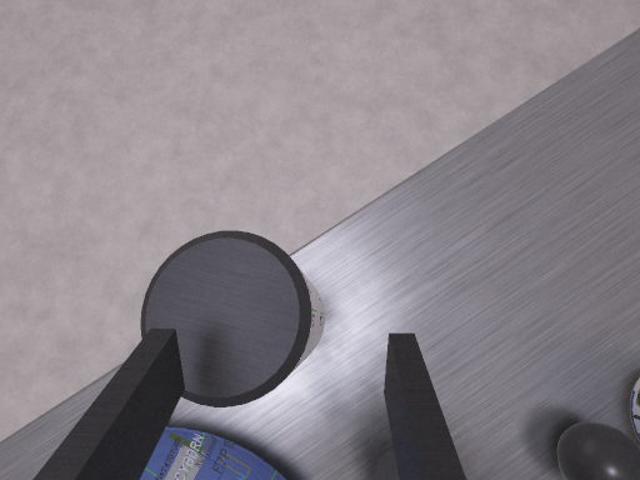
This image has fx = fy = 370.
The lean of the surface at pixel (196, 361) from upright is 90 degrees.
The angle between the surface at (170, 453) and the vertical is 71 degrees.
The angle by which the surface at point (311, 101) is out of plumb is 90 degrees.
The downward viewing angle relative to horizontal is 77 degrees.
